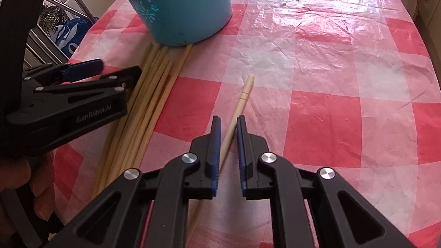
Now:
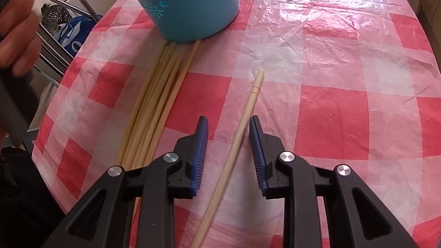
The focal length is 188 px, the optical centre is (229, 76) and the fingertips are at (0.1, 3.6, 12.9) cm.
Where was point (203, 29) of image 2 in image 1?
[194, 33]
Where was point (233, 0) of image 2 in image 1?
[225, 5]
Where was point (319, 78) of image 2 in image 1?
[310, 83]
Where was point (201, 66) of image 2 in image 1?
[192, 71]
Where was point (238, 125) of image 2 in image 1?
[227, 129]
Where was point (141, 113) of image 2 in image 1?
[131, 116]
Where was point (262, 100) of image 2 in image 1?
[251, 106]
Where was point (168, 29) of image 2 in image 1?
[159, 32]
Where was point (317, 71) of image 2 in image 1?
[308, 76]
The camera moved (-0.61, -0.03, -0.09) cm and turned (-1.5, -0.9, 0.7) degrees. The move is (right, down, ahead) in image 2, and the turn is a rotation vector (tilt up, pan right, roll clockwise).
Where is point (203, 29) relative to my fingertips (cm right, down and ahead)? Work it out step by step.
Match in image 1: (194, 33)
Lens distortion: small
Corrected for the turn = (194, 33) rotated by (1.5, 0.9, -0.7) degrees = (196, 28)
Shift in x = 196 - 203 = -7 px, too small to triangulate
Depth: about 17.7 cm
Right of the camera: about -2.5 cm
Down from the camera: about -4.6 cm
From the fingertips = (right, down, depth) - fingertips = (-2.5, -4.6, 17.7) - (0.1, 3.6, 12.9) = (-2.6, -8.2, 4.8) cm
Would closing now pinch that exact spot? no
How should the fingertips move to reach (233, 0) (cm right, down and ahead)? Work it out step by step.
Match in image 1: (225, 5)
Lens distortion: small
Corrected for the turn = (225, 5) rotated by (1.5, 0.9, -0.7) degrees = (227, -1)
Shift in x = 227 - 233 = -6 px, too small to triangulate
Depth: about 17.8 cm
Right of the camera: about 0.4 cm
Down from the camera: about -7.7 cm
From the fingertips = (right, down, depth) - fingertips = (0.4, -7.7, 17.8) - (0.1, 3.6, 12.9) = (0.3, -11.3, 4.9) cm
Would closing now pinch that exact spot? no
